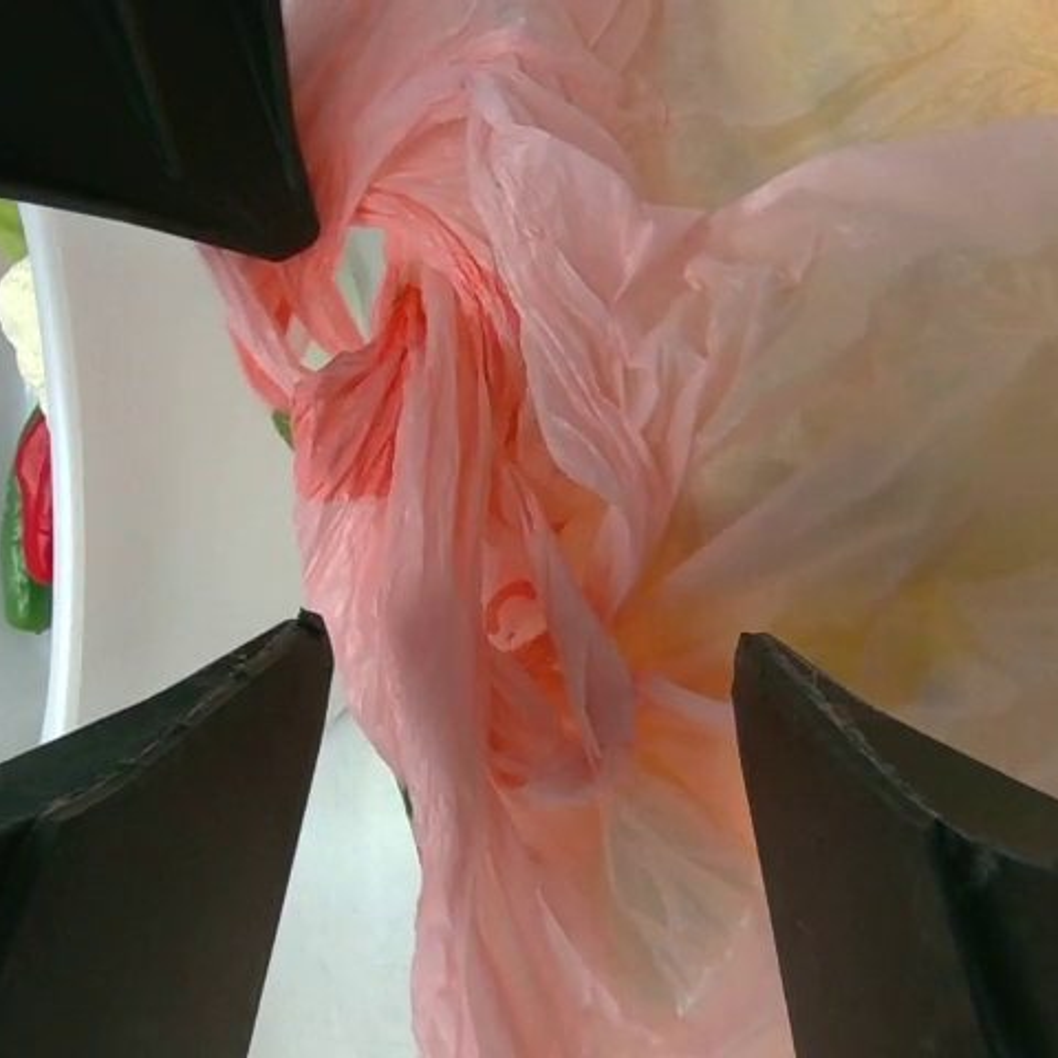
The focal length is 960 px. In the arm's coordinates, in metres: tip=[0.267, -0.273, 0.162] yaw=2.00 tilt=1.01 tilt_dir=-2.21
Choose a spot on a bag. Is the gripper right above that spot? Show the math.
Bag: at (787, 373)
Where the gripper would land: (596, 635)
Gap right in the image ≈ 0.025 m
Gap up in the image ≈ 0.045 m
Image right, in the arm's axes = (cos(yaw), sin(yaw)) = (cos(2.00), sin(2.00)) = (-0.416, 0.909)
Image up, in the arm's axes = (-sin(yaw), cos(yaw)) = (-0.909, -0.416)
Move = gap right × image right + gap up × image up = 0.025 × (-0.416, 0.909) + 0.045 × (-0.909, -0.416) = (-0.051, 0.004) m
New position = tip + move = (0.267, -0.273) + (-0.051, 0.004) = (0.216, -0.269) m
Length of the move = √((-0.051)² + 0.004²) = 0.051 m
Lined up (within 0.02 m)? 0.051 ≥ 0.02, so no
